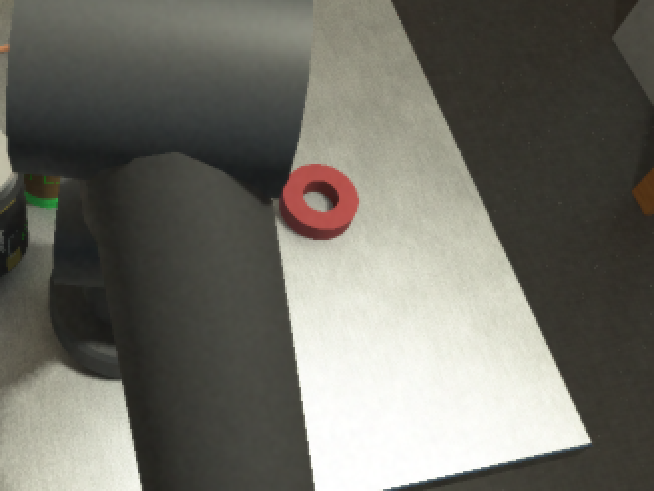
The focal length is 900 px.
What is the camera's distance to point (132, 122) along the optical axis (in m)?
0.304

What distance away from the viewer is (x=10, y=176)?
0.605 metres

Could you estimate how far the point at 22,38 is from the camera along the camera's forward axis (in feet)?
0.940

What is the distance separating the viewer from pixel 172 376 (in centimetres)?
33.6

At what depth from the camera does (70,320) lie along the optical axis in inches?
25.71

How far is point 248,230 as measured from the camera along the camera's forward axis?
33.6 cm

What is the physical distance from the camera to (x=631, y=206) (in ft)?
7.065
